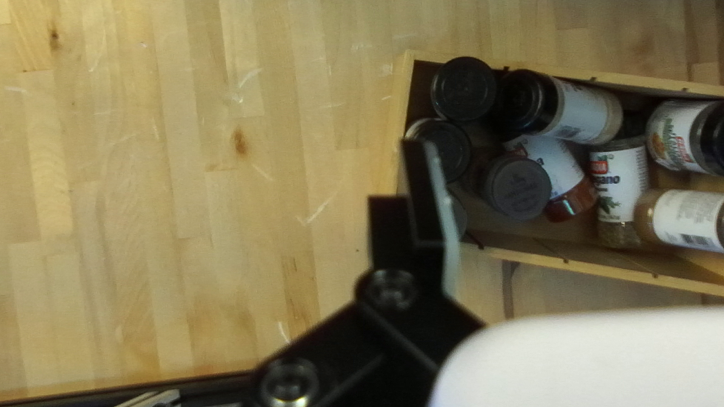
Judging from the image, how far is the point at (113,220) from the point at (461,184), in mm? Return JSON. Answer: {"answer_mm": 293}
How far from the camera would you say the point at (694,173) is, in mm? Return JSON. Answer: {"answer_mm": 546}
Report the depth value at the point at (22,201). In mm, please. Return JSON. Answer: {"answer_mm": 564}
How far from the camera would you say the point at (716,279) is, in mm? Return JSON. Answer: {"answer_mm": 507}
Estimate depth: the point at (113,220). In mm, please. Return JSON. Answer: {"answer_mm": 571}
Checking: how far is the point at (694,173) from the point at (22,201), in mm? Return JSON. Answer: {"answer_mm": 551}
What depth does the camera see the point at (461,184) at, in mm? Return JSON. Answer: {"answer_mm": 517}
Camera-to-point at (577,124) range, in mm? Return JSON. Answer: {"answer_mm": 493}
